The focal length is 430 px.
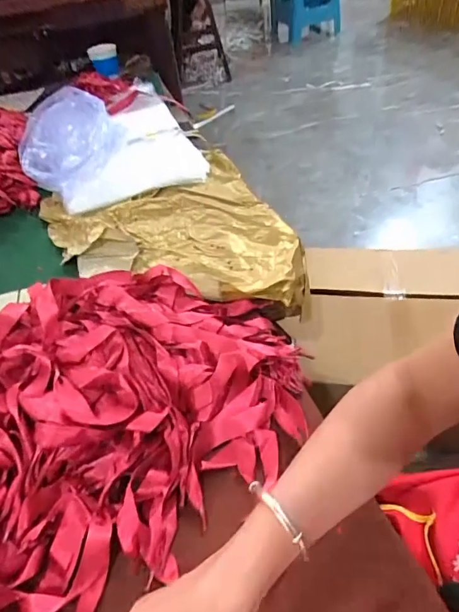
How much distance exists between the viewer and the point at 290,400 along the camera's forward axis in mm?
446

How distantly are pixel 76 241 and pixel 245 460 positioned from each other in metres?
0.423

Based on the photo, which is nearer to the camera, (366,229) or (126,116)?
(126,116)

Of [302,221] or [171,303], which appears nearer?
[171,303]

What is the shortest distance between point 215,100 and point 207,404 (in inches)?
89.79

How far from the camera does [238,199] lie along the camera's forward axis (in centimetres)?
71.3

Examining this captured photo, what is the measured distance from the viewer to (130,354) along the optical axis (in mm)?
452

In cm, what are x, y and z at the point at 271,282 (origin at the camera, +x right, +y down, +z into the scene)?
(5.7, -3.1, 57.7)

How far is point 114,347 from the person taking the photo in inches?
17.68

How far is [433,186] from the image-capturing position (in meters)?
1.651

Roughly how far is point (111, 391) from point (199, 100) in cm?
216.8

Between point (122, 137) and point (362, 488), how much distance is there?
2.563 ft

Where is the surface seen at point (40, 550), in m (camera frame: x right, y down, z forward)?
(-0.163, 0.211, 0.367)

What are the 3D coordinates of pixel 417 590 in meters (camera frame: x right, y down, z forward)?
(0.150, 0.227, 0.339)

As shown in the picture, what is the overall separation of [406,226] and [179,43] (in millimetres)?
1760

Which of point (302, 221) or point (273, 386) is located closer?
point (273, 386)

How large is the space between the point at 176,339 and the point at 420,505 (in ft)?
1.030

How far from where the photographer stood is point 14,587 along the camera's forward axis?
34.9 centimetres

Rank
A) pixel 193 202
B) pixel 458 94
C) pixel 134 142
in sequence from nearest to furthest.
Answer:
pixel 193 202
pixel 134 142
pixel 458 94

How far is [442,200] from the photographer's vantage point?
1.574 meters

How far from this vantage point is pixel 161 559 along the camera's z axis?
36.5 cm

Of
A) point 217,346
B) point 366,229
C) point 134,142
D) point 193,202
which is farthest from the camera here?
point 366,229

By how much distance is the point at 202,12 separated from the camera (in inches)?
88.01
